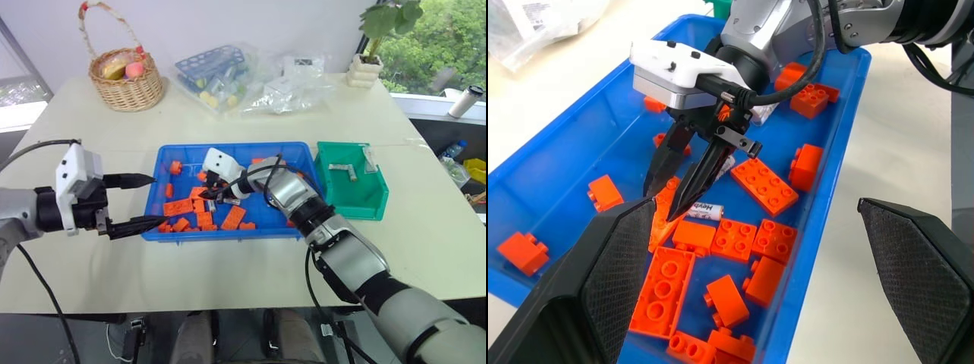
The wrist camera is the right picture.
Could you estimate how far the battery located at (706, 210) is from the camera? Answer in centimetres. roughly 24.9 centimetres
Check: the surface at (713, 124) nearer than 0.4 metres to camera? yes
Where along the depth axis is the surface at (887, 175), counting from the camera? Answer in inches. roughly 11.3 inches
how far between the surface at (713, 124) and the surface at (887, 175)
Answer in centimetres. roughly 18.3 centimetres
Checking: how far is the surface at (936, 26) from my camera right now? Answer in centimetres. roughly 21.5 centimetres
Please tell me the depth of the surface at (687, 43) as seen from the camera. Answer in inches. roughly 15.1 inches
